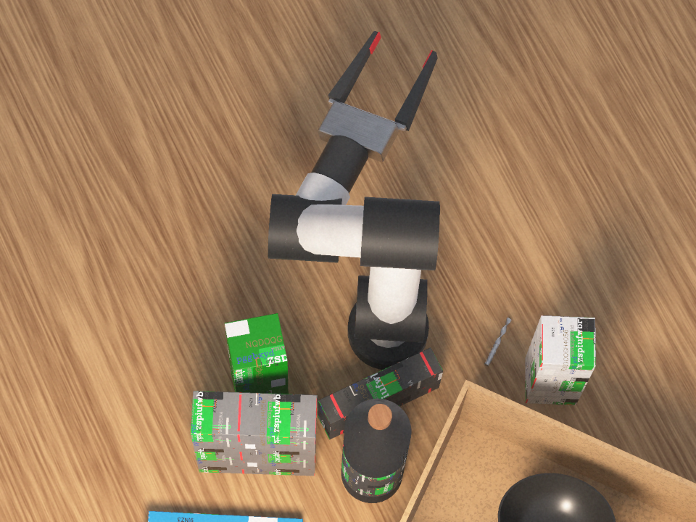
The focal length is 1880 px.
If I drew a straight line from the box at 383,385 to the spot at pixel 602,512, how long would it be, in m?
0.35
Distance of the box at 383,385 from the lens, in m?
2.63
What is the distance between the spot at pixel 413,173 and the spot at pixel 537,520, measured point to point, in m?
0.58
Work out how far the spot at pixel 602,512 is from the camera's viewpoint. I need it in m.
2.52
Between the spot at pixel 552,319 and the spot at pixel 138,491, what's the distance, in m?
0.63
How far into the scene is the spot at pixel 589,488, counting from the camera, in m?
2.52
